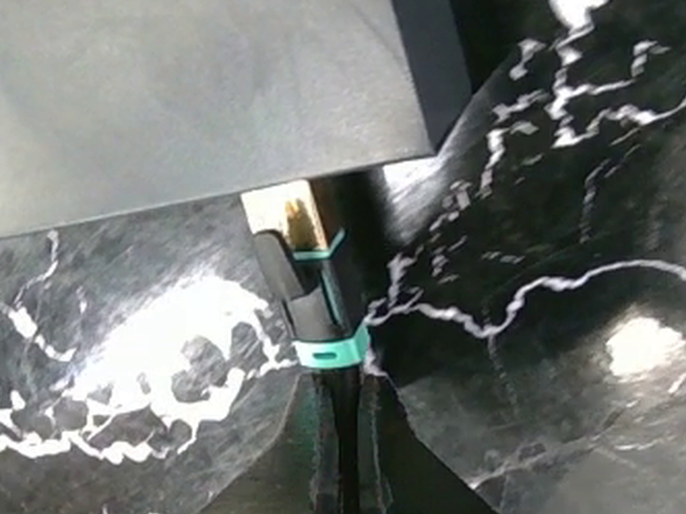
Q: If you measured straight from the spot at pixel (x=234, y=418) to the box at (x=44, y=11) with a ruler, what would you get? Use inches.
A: 3.7 in
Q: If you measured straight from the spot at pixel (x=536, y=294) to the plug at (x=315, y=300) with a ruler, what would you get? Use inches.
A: 1.4 in
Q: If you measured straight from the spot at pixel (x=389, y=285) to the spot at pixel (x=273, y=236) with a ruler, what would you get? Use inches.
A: 1.1 in
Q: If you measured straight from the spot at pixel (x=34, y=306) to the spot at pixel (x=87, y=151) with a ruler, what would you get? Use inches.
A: 2.8 in
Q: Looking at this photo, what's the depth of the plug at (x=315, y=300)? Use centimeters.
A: 13.0 cm
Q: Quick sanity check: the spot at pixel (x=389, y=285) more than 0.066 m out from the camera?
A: yes
